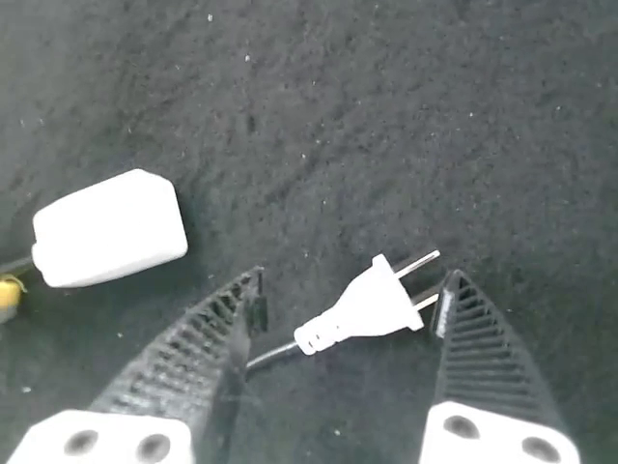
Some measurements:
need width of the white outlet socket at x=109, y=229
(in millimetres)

34mm

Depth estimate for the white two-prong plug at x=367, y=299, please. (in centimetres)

13.8cm

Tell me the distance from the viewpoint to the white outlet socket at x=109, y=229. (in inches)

6.0in

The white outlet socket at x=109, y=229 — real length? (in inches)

2.2in

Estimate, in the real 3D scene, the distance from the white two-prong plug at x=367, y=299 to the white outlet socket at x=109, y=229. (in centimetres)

9.2cm

